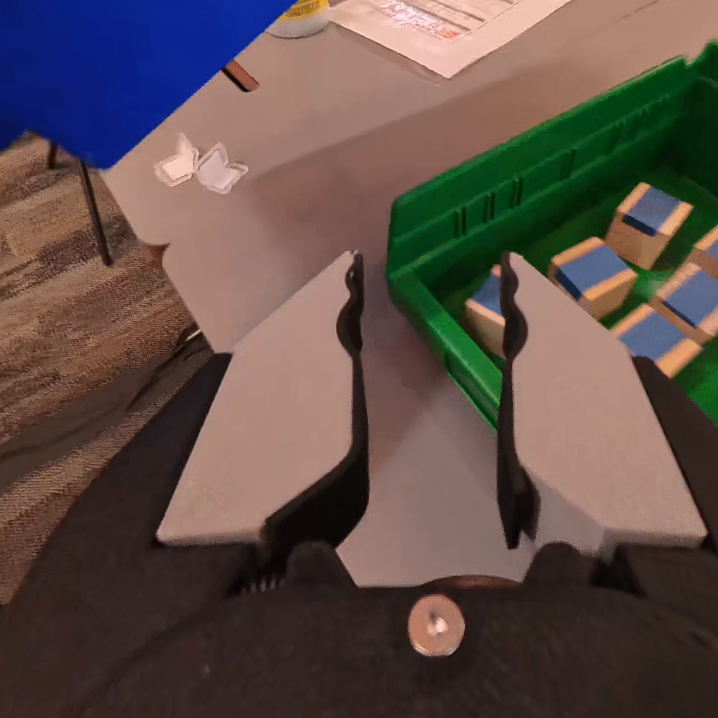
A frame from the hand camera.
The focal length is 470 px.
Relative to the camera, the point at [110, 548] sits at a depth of 7 cm.
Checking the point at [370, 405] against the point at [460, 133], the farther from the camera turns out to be the point at [460, 133].
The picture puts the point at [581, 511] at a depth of 6 cm.
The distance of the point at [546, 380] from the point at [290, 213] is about 35 cm.
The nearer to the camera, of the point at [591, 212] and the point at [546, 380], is the point at [546, 380].
